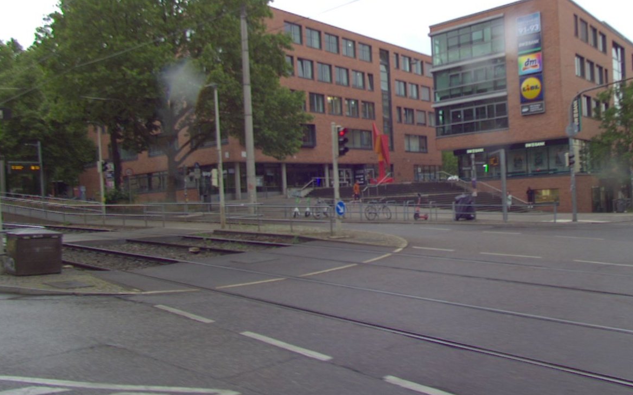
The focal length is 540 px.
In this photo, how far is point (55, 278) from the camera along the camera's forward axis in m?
10.3

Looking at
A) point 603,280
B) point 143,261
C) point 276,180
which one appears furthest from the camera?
point 276,180

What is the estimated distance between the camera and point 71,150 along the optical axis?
54.6 meters

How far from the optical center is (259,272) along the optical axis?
10.4 metres

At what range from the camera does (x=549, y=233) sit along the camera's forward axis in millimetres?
16420

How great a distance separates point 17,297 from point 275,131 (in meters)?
26.1

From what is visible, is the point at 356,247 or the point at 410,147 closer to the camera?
the point at 356,247

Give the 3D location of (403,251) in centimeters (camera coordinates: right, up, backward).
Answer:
(200, -120, -1211)

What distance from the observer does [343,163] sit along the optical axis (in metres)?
59.4

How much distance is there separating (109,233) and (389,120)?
4715 cm

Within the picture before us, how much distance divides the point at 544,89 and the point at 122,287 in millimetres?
39428

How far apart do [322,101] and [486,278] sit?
163 feet

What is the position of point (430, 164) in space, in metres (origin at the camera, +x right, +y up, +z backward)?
(15.27, 4.33, -70.51)

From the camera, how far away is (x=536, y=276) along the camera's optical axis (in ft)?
27.0

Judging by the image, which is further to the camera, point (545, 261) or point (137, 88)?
point (137, 88)

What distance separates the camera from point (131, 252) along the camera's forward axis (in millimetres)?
15384

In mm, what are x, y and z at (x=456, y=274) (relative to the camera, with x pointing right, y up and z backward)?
(2362, -1268, -8843)

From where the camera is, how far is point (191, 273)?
10.7m

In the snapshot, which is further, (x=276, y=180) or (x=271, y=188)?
(x=276, y=180)

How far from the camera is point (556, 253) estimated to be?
10.7 meters

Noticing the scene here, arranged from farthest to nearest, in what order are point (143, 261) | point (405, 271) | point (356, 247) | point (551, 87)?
point (551, 87) > point (143, 261) > point (356, 247) > point (405, 271)

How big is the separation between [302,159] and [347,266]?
44196 mm

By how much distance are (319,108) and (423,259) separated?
47.6m
